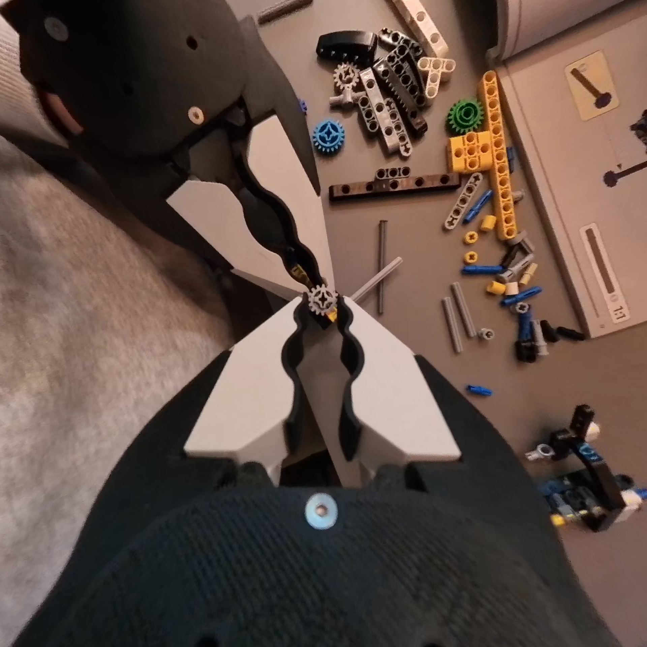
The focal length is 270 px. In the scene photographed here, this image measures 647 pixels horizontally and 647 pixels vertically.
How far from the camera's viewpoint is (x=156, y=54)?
0.099 meters

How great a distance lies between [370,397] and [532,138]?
20.7 cm

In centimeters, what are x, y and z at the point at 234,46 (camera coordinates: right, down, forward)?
(-3.5, -11.0, 10.8)

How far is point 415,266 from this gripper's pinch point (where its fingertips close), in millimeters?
80

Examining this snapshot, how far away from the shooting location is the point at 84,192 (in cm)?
19.5

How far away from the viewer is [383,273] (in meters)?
0.186

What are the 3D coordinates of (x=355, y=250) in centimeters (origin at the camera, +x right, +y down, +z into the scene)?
(2.3, -5.2, 19.4)

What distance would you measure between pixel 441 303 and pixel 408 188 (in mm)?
81

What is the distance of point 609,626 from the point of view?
0.198m

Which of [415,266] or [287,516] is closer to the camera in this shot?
[287,516]

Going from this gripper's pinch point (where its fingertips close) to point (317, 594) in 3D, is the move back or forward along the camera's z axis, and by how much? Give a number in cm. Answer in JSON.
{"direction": "back", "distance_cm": 11.2}

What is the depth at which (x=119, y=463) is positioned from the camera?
6.1cm

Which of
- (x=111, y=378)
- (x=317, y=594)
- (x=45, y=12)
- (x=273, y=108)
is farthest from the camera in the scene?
(x=111, y=378)

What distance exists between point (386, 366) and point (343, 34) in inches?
8.36

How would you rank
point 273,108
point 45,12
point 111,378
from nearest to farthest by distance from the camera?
point 45,12 → point 273,108 → point 111,378

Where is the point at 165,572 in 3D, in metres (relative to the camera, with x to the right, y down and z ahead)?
(-0.025, 0.039, 0.043)

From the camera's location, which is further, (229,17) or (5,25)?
(5,25)

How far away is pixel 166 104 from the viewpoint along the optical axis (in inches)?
4.13

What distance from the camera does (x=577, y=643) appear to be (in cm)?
3.7

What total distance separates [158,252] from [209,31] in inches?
5.09

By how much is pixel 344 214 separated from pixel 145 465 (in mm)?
180

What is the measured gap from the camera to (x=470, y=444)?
65mm

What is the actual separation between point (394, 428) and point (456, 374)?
14.8 centimetres

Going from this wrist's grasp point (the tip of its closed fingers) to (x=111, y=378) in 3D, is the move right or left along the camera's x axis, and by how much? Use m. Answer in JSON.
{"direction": "left", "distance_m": 0.126}

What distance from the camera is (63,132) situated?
14.7 centimetres

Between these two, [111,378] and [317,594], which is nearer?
[317,594]

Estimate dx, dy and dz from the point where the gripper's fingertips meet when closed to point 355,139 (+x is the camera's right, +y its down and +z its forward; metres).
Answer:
(0.022, -0.113, 0.035)
